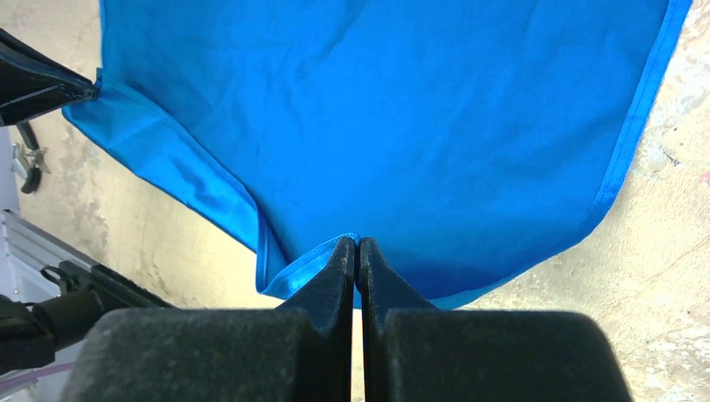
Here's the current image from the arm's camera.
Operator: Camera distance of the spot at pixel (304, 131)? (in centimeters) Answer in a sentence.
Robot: The estimated depth of the spot at pixel (304, 131) from the camera is 27.6 centimeters.
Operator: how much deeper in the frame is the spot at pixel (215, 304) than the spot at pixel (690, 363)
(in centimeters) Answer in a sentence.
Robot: The depth of the spot at pixel (215, 304) minus the depth of the spot at pixel (690, 363) comes out to 18.4 centimeters.
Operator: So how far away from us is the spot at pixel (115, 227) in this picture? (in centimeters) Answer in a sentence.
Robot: The spot at pixel (115, 227) appears at a camera distance of 43.8 centimeters.
